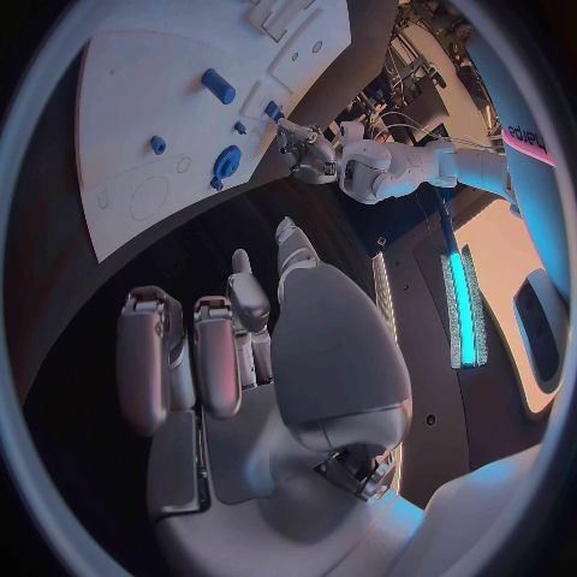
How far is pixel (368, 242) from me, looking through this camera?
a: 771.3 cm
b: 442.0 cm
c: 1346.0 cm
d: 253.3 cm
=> d
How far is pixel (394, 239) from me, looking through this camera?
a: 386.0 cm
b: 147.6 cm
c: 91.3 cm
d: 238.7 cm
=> d
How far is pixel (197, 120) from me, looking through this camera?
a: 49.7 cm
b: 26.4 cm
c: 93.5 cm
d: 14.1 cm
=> d
